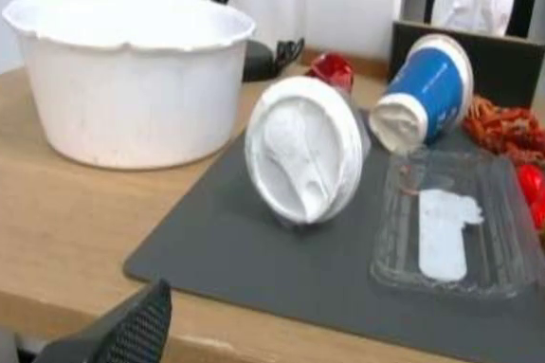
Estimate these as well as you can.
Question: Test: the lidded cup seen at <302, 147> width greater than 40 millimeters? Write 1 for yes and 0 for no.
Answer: 1

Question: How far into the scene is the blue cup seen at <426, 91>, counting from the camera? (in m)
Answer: about 0.499 meters

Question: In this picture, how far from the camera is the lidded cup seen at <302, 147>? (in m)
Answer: about 0.344 meters

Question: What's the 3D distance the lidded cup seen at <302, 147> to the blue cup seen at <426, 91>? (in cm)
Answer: about 21.2 centimeters

